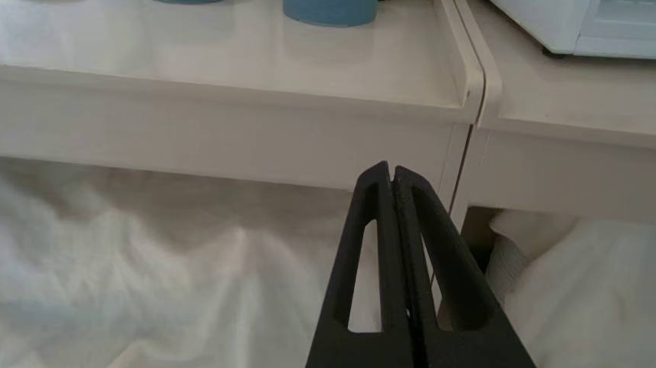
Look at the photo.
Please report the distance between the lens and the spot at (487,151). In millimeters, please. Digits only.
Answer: 465
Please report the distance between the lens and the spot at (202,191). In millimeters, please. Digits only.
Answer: 771
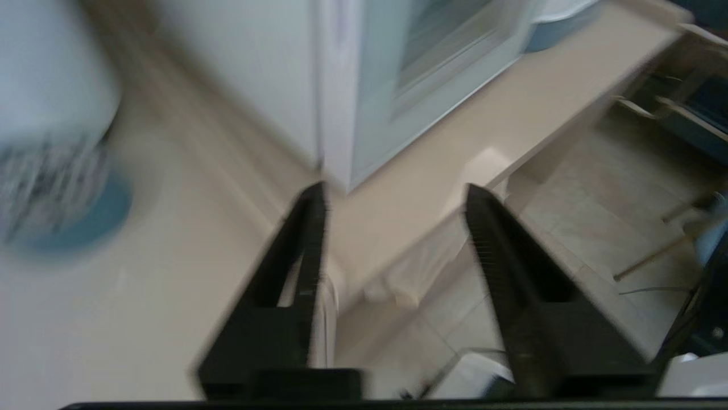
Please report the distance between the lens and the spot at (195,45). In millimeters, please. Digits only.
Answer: 482
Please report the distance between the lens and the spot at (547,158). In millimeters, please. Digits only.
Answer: 1062
